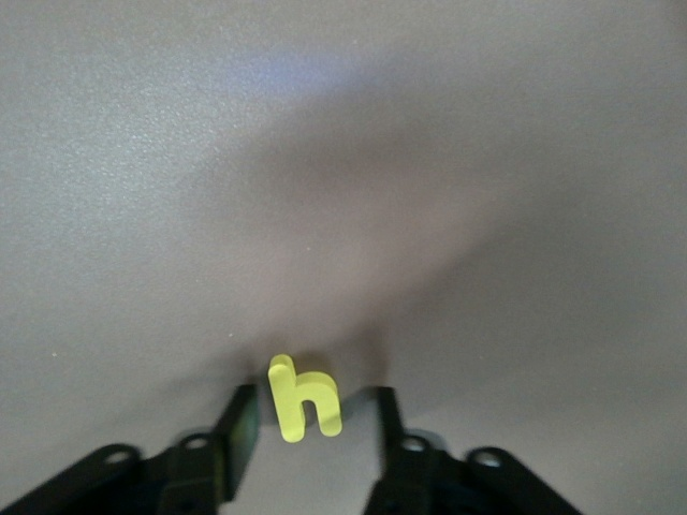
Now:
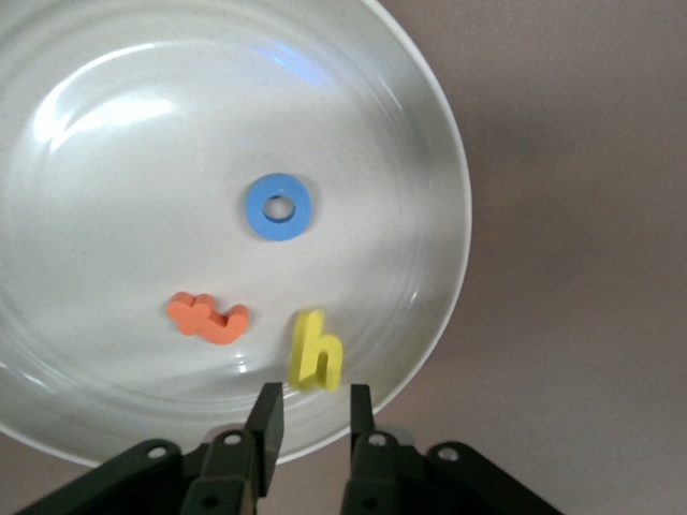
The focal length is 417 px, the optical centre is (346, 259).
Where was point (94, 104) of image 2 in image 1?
out of view
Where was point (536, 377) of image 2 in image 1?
out of view
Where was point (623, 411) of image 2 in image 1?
out of view
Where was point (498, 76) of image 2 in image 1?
out of view
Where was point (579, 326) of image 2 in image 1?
out of view
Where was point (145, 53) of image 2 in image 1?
out of view
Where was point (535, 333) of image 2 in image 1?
out of view
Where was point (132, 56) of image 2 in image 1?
out of view
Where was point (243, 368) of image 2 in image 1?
out of view
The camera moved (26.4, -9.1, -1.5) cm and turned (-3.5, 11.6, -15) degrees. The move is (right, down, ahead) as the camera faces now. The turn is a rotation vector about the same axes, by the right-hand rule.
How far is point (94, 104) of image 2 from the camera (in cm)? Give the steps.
In image 1: out of view, so can't triangulate
Depth ≈ 13.9 cm
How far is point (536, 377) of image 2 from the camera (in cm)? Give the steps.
In image 1: out of view, so can't triangulate
Depth ≈ 21.6 cm
